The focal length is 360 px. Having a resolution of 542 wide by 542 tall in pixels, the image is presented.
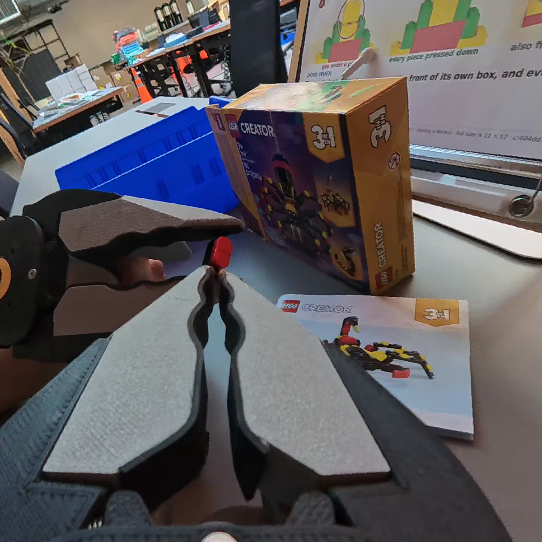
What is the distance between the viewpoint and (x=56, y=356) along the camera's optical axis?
0.543 feet

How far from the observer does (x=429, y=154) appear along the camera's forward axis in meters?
0.28

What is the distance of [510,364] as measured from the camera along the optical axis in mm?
227

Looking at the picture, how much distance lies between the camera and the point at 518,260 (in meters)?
0.29

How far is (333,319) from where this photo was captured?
0.923 ft

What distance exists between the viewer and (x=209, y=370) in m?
0.27

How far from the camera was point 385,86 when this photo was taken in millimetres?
225

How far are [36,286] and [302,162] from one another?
0.626 feet

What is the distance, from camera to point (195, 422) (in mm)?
70

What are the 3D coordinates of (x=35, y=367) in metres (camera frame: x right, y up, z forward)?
(-0.192, -0.078, 0.262)

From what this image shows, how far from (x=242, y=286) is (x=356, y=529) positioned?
0.252ft

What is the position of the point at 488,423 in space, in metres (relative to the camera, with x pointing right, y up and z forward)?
(0.110, -0.081, 0.201)

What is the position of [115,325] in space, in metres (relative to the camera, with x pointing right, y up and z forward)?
(-0.074, -0.026, 0.160)

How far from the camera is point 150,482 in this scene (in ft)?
0.20

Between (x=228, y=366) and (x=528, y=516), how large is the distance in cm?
18.2
